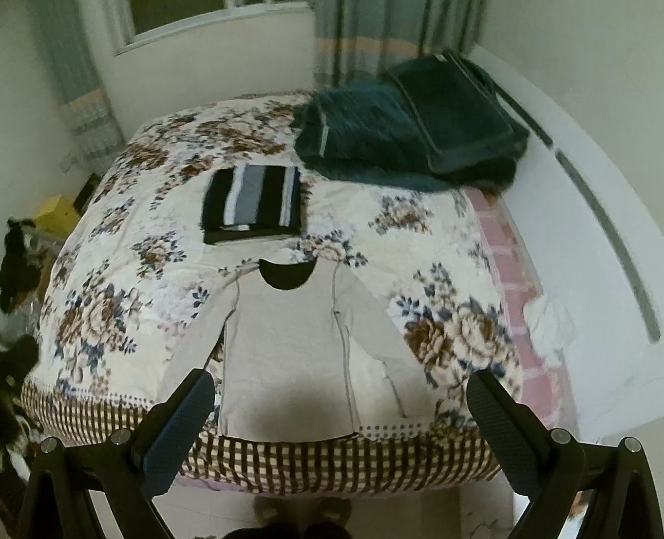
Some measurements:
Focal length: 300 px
What is the distance between the camera and the spot at pixel (117, 279) in cm? Format: JSON

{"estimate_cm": 82.3}

Which is further into the scene, the spot at pixel (426, 465) or the spot at pixel (402, 513)? Format: JSON

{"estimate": "spot at pixel (402, 513)"}

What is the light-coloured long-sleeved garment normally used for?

Wearing on the upper body

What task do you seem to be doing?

I seem to be folding clothes on a bed.

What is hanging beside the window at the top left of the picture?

A curtain

which is deeper the spot at pixel (318, 98) or the white cloth near (550, 329)
Format: JSON

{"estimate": "spot at pixel (318, 98)"}

How far is the white cloth near (550, 329) from the spot at pixel (155, 67) in cm? Format: JSON

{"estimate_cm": 245.2}

